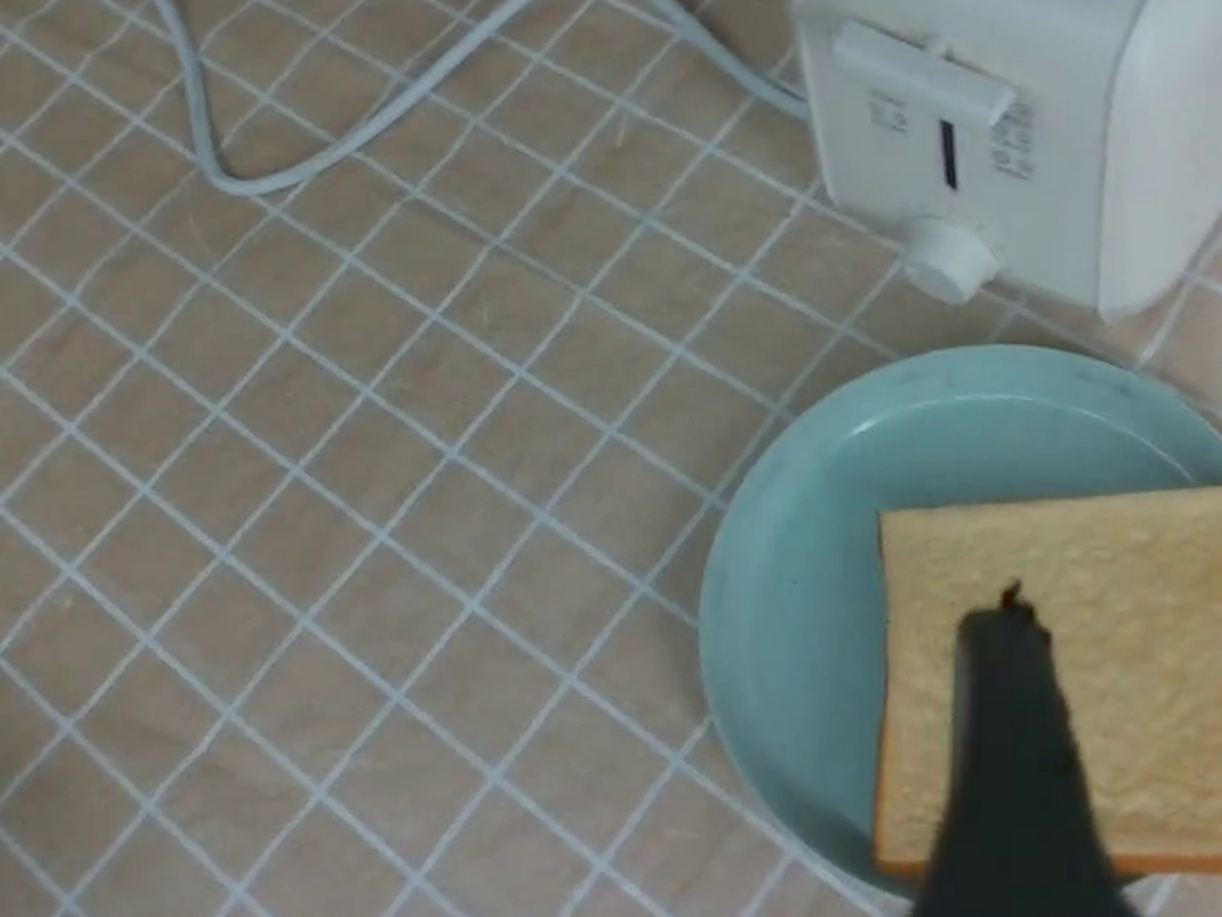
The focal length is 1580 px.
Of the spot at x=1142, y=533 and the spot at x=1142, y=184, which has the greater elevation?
The spot at x=1142, y=184

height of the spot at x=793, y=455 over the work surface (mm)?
Approx. 17 mm

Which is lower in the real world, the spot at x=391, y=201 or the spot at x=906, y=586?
The spot at x=391, y=201

